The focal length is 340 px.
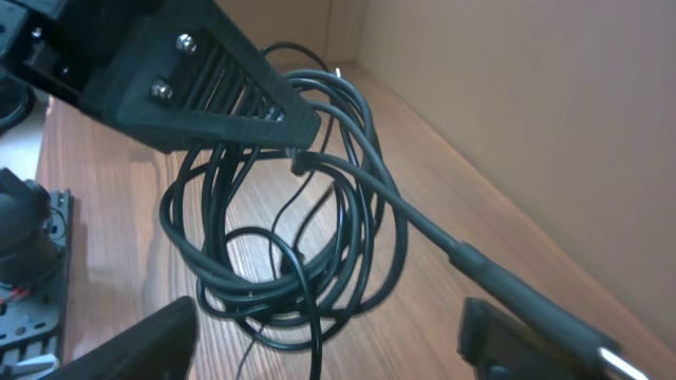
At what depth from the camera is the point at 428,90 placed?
824mm

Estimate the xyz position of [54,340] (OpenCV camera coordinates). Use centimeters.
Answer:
(-31.7, 17.1, 38.4)

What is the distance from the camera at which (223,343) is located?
0.416 metres

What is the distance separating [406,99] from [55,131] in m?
0.782

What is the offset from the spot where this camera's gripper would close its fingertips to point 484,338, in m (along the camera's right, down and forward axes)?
(0.036, 0.001, -0.013)

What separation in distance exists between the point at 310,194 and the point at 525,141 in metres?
0.409

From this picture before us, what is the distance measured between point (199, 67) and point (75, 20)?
1.63 inches

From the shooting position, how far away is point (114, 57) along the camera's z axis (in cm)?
12.9

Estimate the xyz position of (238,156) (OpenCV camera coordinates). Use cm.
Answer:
(-4.5, -1.5, 15.9)

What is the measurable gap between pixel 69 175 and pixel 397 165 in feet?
1.977

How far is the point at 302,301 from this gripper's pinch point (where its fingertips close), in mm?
54

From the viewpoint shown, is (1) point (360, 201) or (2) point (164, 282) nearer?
(1) point (360, 201)

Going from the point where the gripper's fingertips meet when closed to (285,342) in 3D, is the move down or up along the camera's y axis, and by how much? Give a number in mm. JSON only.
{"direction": "down", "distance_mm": 153}

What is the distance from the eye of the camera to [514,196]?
67.0 cm

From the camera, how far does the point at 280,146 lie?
151 mm

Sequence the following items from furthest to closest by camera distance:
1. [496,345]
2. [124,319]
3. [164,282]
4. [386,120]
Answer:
[386,120] → [164,282] → [124,319] → [496,345]

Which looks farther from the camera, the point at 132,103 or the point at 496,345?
the point at 132,103

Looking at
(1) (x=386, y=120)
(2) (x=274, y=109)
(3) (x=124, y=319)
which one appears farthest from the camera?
(1) (x=386, y=120)

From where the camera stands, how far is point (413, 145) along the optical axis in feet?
2.526

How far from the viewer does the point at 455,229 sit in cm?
59.8

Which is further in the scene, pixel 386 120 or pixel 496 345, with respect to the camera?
pixel 386 120

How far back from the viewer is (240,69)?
0.145 metres

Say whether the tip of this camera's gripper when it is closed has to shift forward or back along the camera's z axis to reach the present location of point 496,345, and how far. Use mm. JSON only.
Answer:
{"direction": "back", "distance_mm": 18}

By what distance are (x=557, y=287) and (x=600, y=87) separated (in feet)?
1.022

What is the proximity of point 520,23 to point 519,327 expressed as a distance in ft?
2.187

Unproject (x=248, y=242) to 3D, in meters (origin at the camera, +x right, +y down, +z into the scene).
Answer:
(-0.132, 0.082, 0.528)

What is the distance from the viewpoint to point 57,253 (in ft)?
1.436
